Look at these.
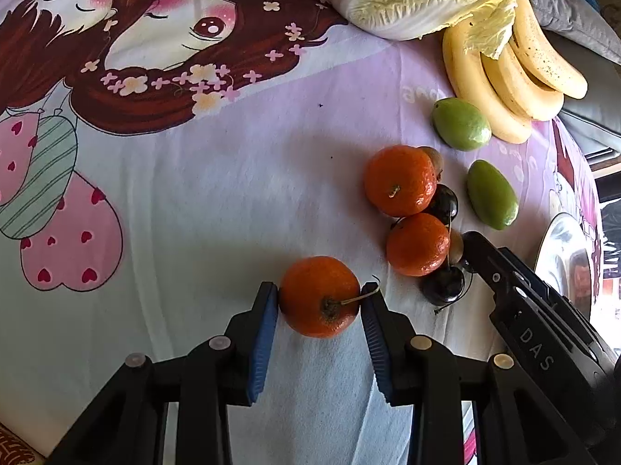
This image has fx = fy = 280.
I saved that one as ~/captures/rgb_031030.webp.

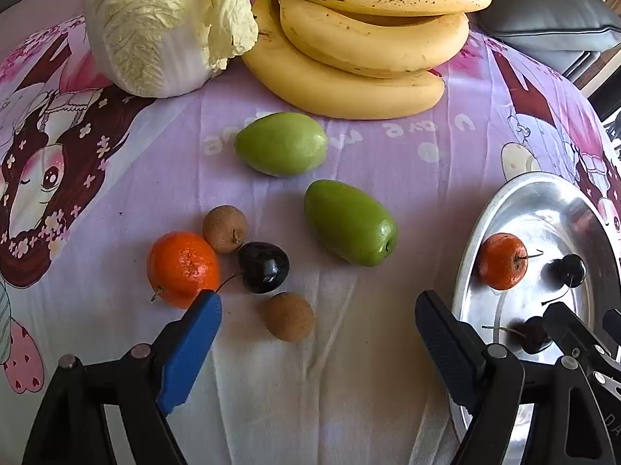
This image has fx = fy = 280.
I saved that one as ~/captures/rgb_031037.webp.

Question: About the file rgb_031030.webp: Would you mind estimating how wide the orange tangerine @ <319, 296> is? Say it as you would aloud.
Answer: Three centimetres.

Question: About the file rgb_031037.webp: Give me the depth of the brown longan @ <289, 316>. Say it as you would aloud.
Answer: Thirteen centimetres.

